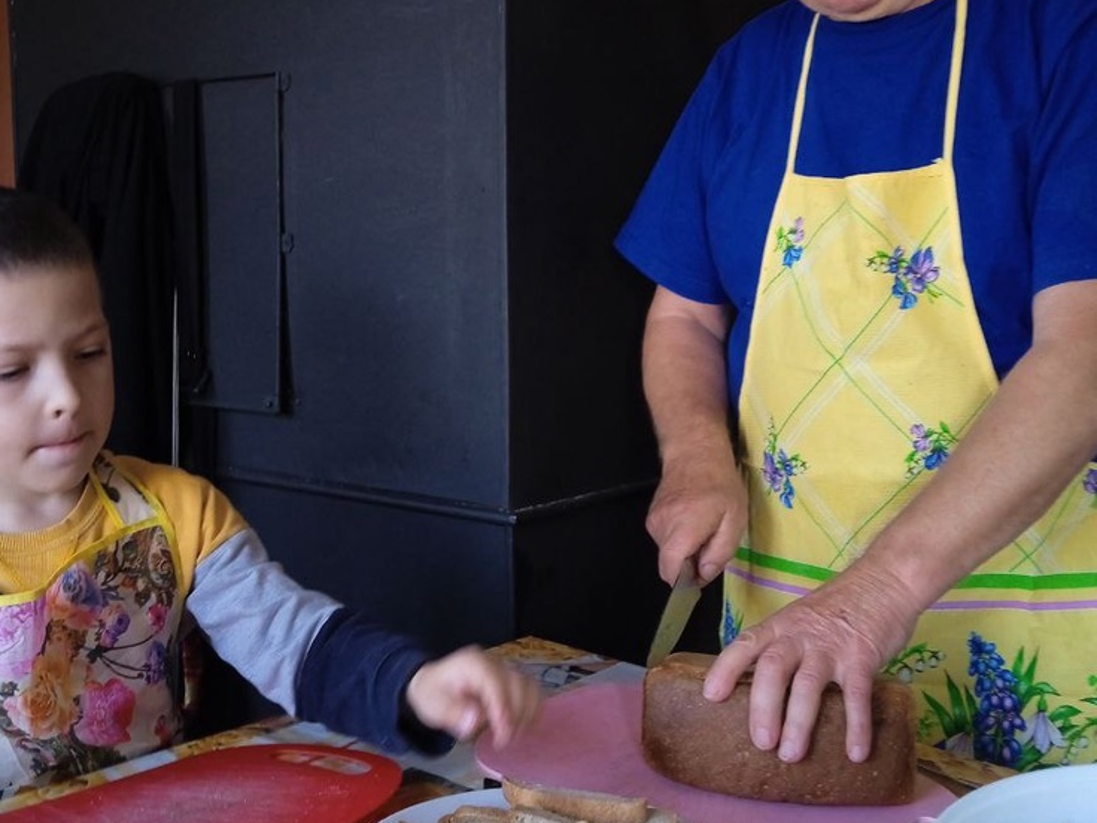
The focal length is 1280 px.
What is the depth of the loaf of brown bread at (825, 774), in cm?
90.7
